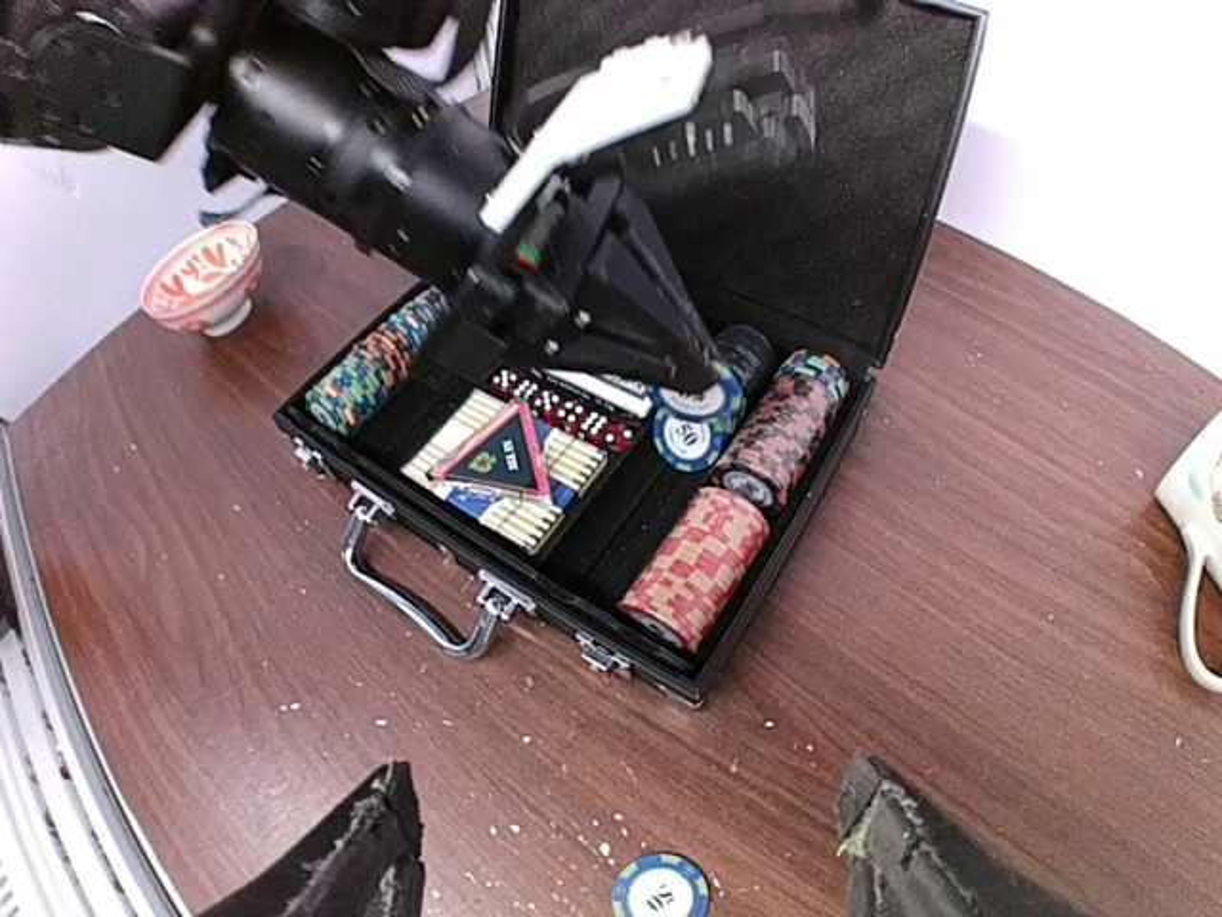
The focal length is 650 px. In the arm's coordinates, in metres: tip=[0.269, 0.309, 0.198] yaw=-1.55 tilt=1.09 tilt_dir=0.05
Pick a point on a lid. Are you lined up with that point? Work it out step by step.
Lid: at (808, 247)
Spot straight below the gripper: (661, 857)
Offset right in the image ≈ 0.098 m
Offset up in the image ≈ 0.290 m
Image right, in the arm's axes = (cos(yaw), sin(yaw)) = (cos(-1.55), sin(-1.55)) = (0.021, -1.000)
Image up, in the arm's axes = (-sin(yaw), cos(yaw)) = (1.000, 0.021)
Move = offset right × image right + offset up × image up = 0.098 × (0.021, -1.000) + 0.290 × (1.000, 0.021) = (0.292, -0.092) m
Goal = tip + move = (0.269, 0.309) + (0.292, -0.092) = (0.561, 0.217) m
Distance to move = √(0.292² + (-0.092)²) = 0.306 m
Lined up (within 0.02 m)? 0.306 ≥ 0.02, so no
